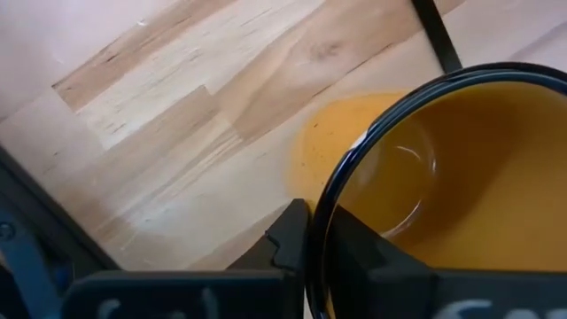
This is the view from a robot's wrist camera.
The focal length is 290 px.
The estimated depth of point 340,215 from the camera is nine centimetres.
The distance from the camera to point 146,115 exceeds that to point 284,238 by nine centimetres.
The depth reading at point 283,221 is eight centimetres.
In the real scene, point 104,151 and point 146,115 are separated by three centimetres, point to point.
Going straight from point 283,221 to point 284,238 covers one centimetre.
